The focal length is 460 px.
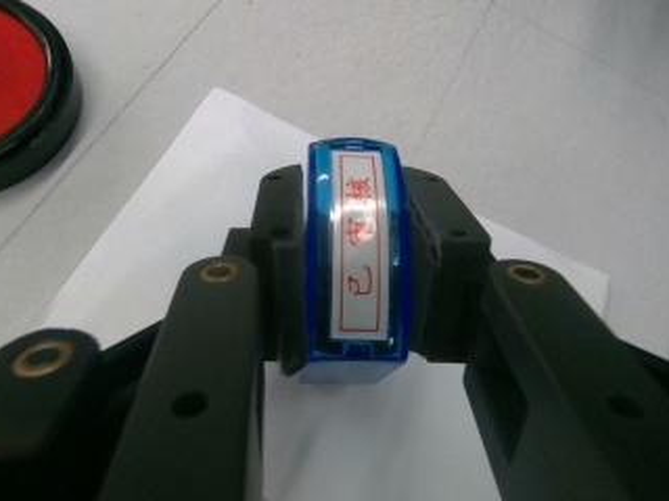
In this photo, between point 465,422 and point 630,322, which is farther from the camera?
point 630,322

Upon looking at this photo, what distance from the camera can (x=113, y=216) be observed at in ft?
0.431

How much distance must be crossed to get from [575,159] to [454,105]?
2.01 inches

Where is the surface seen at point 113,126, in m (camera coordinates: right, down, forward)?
(-0.070, -0.040, 0.141)

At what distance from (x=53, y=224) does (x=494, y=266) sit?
119mm

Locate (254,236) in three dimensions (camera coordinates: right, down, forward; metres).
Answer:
(-0.015, -0.002, 0.082)

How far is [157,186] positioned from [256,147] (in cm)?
3.4

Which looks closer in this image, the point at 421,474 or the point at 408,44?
the point at 421,474

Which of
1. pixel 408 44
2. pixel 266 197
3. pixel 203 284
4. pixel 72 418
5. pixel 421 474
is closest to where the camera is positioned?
pixel 72 418

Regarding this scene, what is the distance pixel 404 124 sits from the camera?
0.541 feet

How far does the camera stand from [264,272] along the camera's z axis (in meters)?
0.082

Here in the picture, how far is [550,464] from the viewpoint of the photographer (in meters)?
0.058

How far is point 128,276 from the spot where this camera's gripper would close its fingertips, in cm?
6.3

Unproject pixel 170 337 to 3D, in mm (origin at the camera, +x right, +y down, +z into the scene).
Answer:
(-23, 12, 62)

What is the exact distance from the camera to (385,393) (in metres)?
0.130

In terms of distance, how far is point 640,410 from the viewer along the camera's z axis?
0.174 ft

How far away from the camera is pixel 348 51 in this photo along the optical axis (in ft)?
0.563

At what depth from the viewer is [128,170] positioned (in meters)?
0.137

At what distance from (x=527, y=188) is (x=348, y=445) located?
0.358 ft

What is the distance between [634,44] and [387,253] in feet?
0.647

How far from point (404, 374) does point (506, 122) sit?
4.16 inches

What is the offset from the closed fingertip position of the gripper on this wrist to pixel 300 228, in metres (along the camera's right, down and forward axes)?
(-0.007, 0.001, -0.024)

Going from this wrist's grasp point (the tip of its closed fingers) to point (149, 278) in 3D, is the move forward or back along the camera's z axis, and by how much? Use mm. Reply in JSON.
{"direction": "forward", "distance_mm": 19}

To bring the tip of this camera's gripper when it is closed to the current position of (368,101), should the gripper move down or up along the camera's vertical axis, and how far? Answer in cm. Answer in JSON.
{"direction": "up", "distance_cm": 5.0}

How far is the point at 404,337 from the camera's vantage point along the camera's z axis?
88 millimetres

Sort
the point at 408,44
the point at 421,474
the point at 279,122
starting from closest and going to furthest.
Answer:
the point at 421,474, the point at 279,122, the point at 408,44

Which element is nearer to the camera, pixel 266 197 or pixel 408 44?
pixel 266 197
